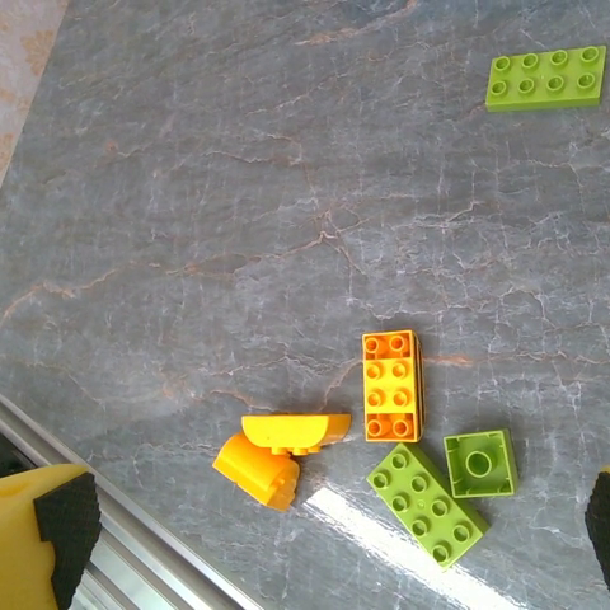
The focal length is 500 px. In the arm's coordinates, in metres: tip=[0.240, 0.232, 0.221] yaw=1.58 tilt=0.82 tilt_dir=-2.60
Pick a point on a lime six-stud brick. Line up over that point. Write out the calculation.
Lime six-stud brick: pixel (427, 503)
Where the gripper would land: (521, 439)
Error right in the picture ≈ -0.048 m
Error up in the picture ≈ -0.035 m
Picture right, in the arm's axes = (cos(yaw), sin(yaw)) = (cos(1.58), sin(1.58)) = (-0.009, 1.000)
Picture up, in the arm's axes = (-sin(yaw), cos(yaw)) = (-1.000, -0.009)
Move = error right · picture right + error up · picture up = -0.048 · (-0.009, 1.000) + (-0.035) · (-1.000, -0.009) = (0.035, -0.048) m
Goal = tip + move = (0.240, 0.232) + (0.035, -0.048) = (0.275, 0.184) m
Length of the move = √(0.035² + (-0.048)²) = 0.059 m
Lined up already (within 0.02 m)? 0.059 ≥ 0.02, so no
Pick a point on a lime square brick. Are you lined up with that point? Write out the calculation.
Lime square brick: pixel (481, 461)
Where the gripper would land: (521, 439)
Error right in the picture ≈ -0.020 m
Error up in the picture ≈ -0.012 m
Picture right, in the arm's axes = (cos(yaw), sin(yaw)) = (cos(1.58), sin(1.58)) = (-0.009, 1.000)
Picture up, in the arm's axes = (-sin(yaw), cos(yaw)) = (-1.000, -0.009)
Move = error right · picture right + error up · picture up = -0.020 · (-0.009, 1.000) + (-0.012) · (-1.000, -0.009) = (0.012, -0.020) m
Goal = tip + move = (0.240, 0.232) + (0.012, -0.020) = (0.252, 0.212) m
Length of the move = √(0.012² + (-0.020)²) = 0.023 m
Lined up (within 0.02 m)? 0.023 ≥ 0.02, so no
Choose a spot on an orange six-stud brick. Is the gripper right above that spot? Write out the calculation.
Orange six-stud brick: pixel (390, 384)
Where the gripper would land: (521, 439)
Error right in the picture ≈ -0.068 m
Error up in the picture ≈ 0.031 m
Picture right, in the arm's axes = (cos(yaw), sin(yaw)) = (cos(1.58), sin(1.58)) = (-0.009, 1.000)
Picture up, in the arm's axes = (-sin(yaw), cos(yaw)) = (-1.000, -0.009)
Move = error right · picture right + error up · picture up = -0.068 · (-0.009, 1.000) + 0.031 · (-1.000, -0.009) = (-0.030, -0.068) m
Goal = tip + move = (0.240, 0.232) + (-0.030, -0.068) = (0.210, 0.164) m
Length of the move = √((-0.030)² + (-0.068)²) = 0.074 m
Lined up (within 0.02 m)? 0.074 ≥ 0.02, so no
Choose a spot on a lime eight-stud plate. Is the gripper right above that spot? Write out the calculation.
Lime eight-stud plate: pixel (547, 78)
Where the gripper would land: (521, 439)
Error right in the picture ≈ 0.033 m
Error up in the picture ≈ 0.207 m
Picture right, in the arm's axes = (cos(yaw), sin(yaw)) = (cos(1.58), sin(1.58)) = (-0.009, 1.000)
Picture up, in the arm's axes = (-sin(yaw), cos(yaw)) = (-1.000, -0.009)
Move = error right · picture right + error up · picture up = 0.033 · (-0.009, 1.000) + 0.207 · (-1.000, -0.009) = (-0.207, 0.031) m
Goal = tip + move = (0.240, 0.232) + (-0.207, 0.031) = (0.033, 0.263) m
Length of the move = √((-0.207)² + 0.031²) = 0.209 m
Lined up (within 0.02 m)? 0.209 ≥ 0.02, so no
